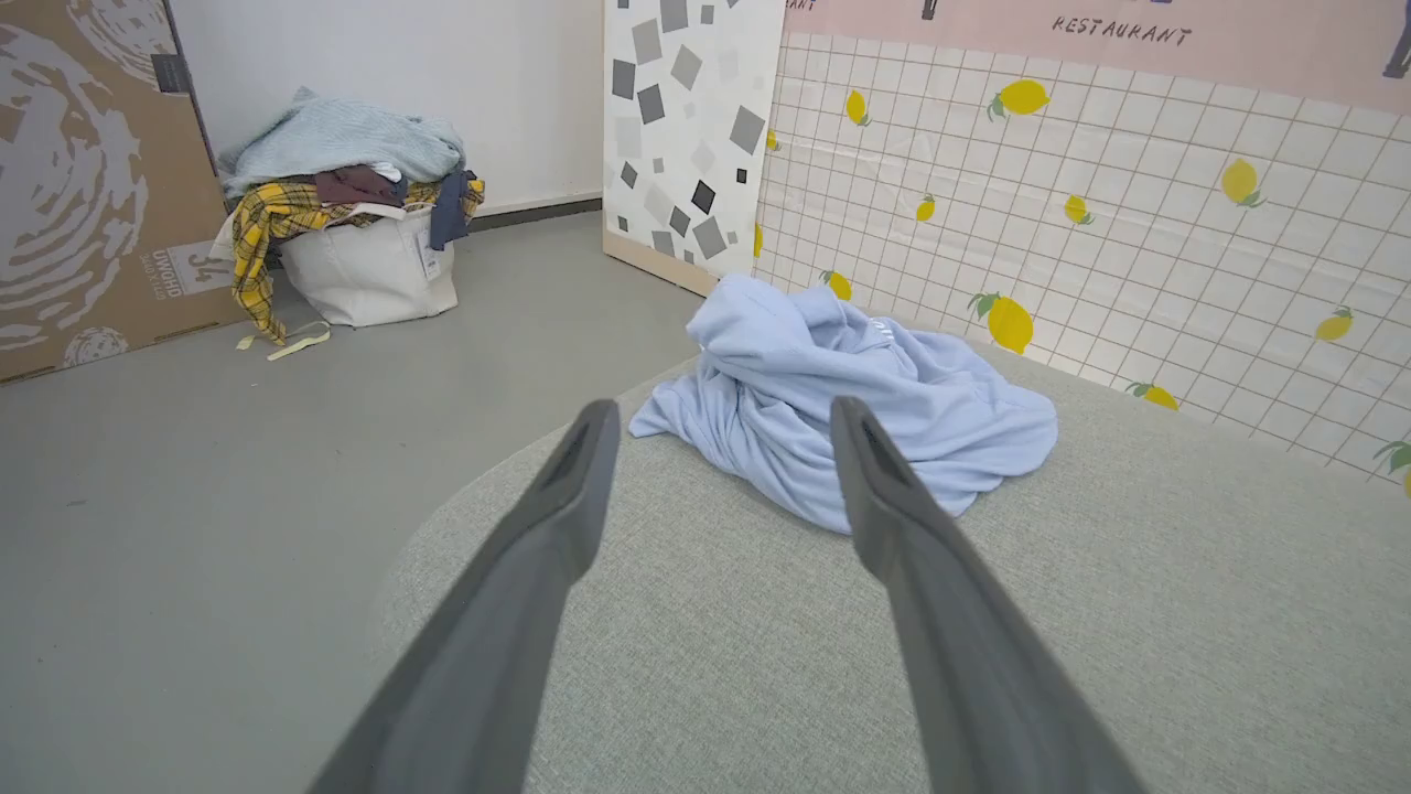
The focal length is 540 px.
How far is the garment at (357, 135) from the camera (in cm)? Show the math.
Physical size ≈ 40.6 cm
Edges: (246, 143), (453, 129)
Size in the image = √((453 − 246)² + (143 − 129)²) = 207 px
Distance from the camera = focal length × physical size ÷ size in the image = 540 × 40.6 ÷ 207 = 105.9 cm
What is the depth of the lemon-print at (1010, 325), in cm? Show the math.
Physical size ≈ 12.1 cm
Edges: (979, 294), (1028, 343)
Size in the image = √((1028 − 979)² + (343 − 294)²) = 69 px
Distance from the camera = focal length × physical size ÷ size in the image = 540 × 12.1 ÷ 69 = 94.7 cm
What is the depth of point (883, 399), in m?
0.300
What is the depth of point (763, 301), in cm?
34.1
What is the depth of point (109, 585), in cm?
63.0
